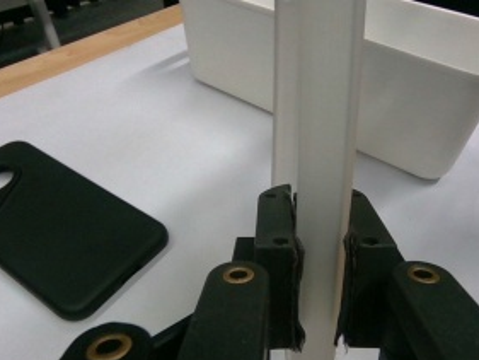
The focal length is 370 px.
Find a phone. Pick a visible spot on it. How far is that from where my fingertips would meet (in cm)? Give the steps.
Where the fingertips would meet: pixel (308, 226), depth ≈ 11.2 cm
Phone: pixel (70, 239), depth ≈ 22.4 cm
Ahead = object depth - fingertip depth = 22.4 - 11.2 = 11.2 cm
Right of the fingertips ≈ -13.4 cm
Down from the fingertips ≈ 1.5 cm
Total distance = √(ahead² + right² + down²) = √(11.2² + (-13.4)² + 1.5²) = 17.5 cm
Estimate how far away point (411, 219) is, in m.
0.267
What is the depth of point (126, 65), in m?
0.394
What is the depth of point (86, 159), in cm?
28.8
